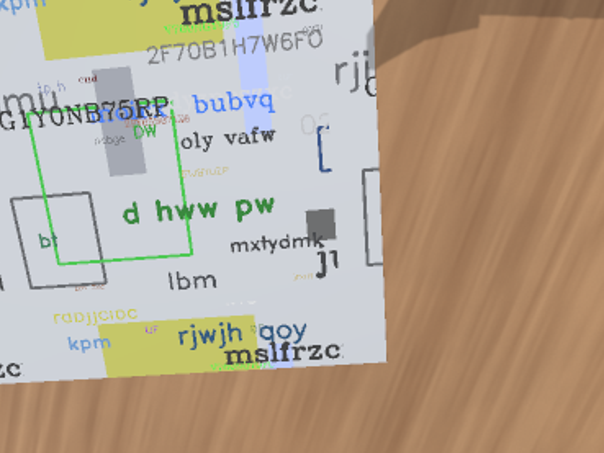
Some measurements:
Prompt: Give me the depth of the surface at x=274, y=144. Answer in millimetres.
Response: 262 mm

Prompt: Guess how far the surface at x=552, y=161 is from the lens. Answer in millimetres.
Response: 265 mm

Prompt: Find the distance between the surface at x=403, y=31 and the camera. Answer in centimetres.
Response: 24.9 cm

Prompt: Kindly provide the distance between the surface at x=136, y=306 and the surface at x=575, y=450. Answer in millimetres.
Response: 206 mm

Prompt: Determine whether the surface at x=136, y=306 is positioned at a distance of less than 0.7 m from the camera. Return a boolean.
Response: true

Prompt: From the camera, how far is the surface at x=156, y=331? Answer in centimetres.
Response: 28.7 cm

